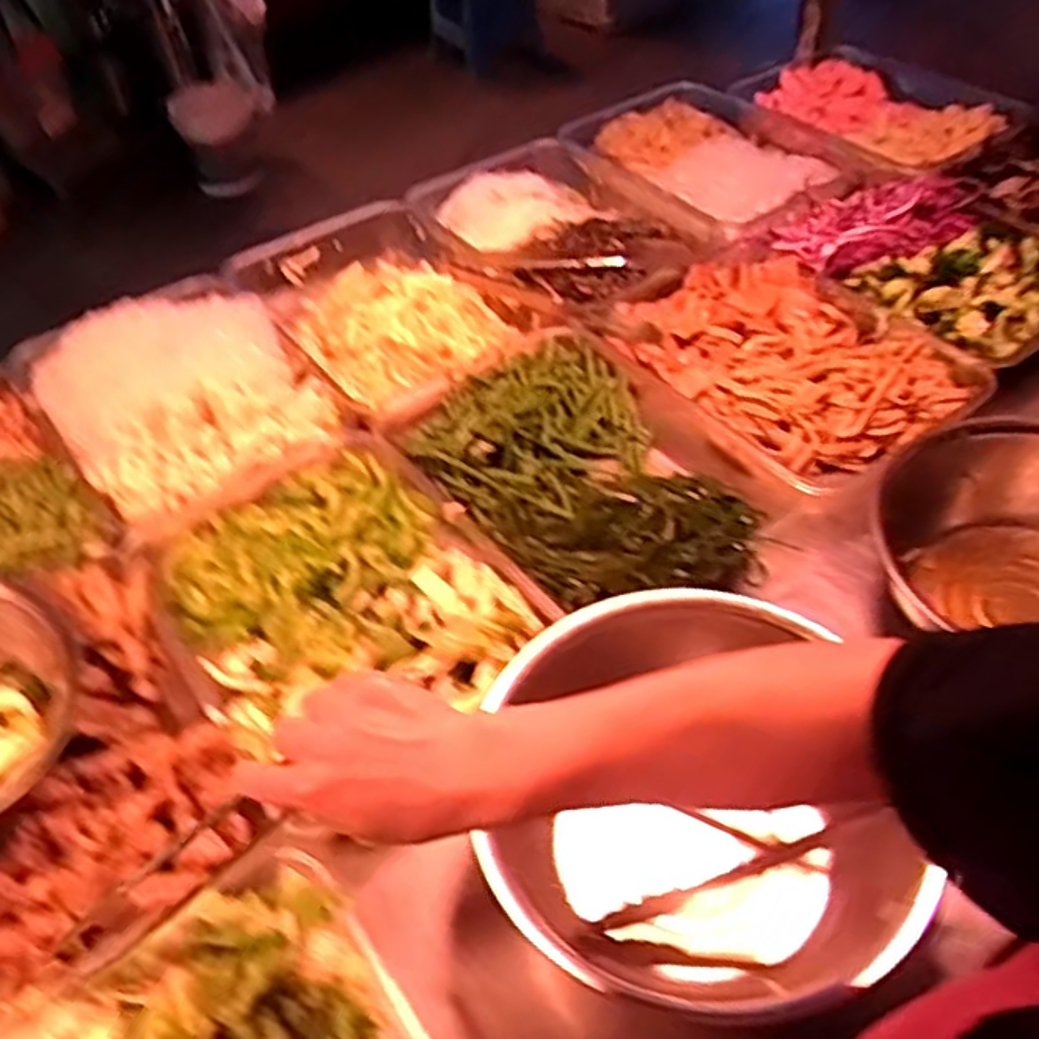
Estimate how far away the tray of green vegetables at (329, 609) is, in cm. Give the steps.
Edges: (241, 476), (473, 708)
True size ≈ 27.7 cm
Size in the image = √((473 - 241)² + (708 - 476)²) = 328 px
Focal length ≈ 960 px
Depth = focal length × true size / size in the image = 960 × 27.7 / 328 = 81.1 cm
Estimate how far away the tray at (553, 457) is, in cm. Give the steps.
Edges: (500, 360), (736, 588)
True size ≈ 30.9 cm
Size in the image = √((736 - 500)² + (588 - 360)²) = 328 px
Depth = focal length × true size / size in the image = 960 × 30.9 / 328 = 90.4 cm
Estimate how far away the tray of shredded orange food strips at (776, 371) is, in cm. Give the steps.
Edges: (606, 322), (990, 391)
True size ≈ 41.1 cm
Size in the image = √((990 - 606)² + (391 - 322)²) = 390 px
Depth = focal length × true size / size in the image = 960 × 41.1 / 390 = 101.2 cm
